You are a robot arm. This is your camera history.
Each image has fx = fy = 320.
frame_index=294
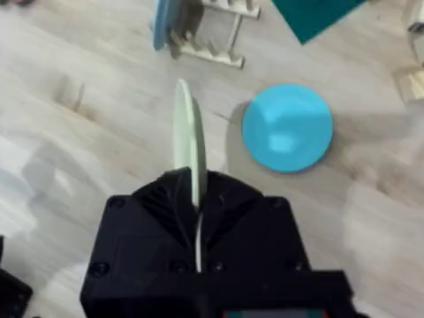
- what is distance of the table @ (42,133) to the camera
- ~0.491 metres
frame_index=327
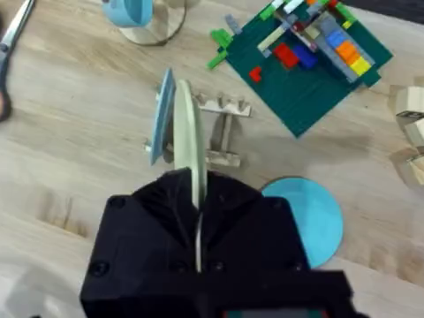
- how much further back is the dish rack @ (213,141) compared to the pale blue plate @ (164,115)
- ~0.106 metres
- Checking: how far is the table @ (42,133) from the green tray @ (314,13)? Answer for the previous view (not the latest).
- ~0.430 metres
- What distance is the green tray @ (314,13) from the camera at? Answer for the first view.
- ~0.421 metres
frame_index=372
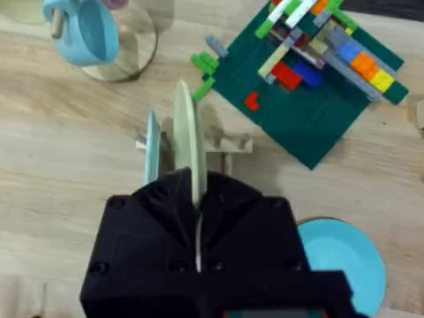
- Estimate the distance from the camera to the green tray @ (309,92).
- ~0.362 metres
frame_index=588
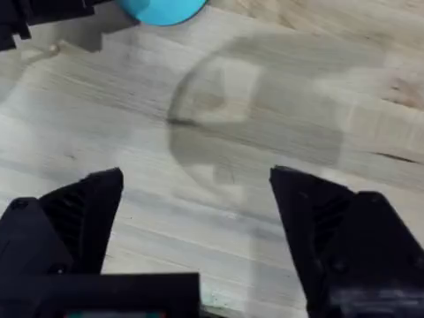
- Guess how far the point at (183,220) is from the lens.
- ~0.414 metres
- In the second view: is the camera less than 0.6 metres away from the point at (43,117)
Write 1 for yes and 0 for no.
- 1
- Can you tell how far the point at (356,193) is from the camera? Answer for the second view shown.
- ~0.418 metres
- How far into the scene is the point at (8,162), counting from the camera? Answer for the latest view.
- ~0.398 metres
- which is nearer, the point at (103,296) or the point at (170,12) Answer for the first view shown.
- the point at (103,296)
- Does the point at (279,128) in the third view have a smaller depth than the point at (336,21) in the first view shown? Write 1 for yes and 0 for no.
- 1
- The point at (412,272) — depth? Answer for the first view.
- ~0.426 metres
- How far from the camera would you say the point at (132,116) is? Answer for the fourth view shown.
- ~0.379 metres
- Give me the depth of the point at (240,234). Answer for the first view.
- ~0.134 metres
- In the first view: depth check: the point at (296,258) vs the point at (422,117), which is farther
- the point at (422,117)
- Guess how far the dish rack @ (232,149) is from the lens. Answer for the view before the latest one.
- ~0.346 metres
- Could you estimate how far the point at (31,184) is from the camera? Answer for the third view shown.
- ~0.358 metres
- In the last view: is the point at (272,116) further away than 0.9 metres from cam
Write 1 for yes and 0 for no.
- 0
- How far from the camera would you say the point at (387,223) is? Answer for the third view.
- ~0.354 metres
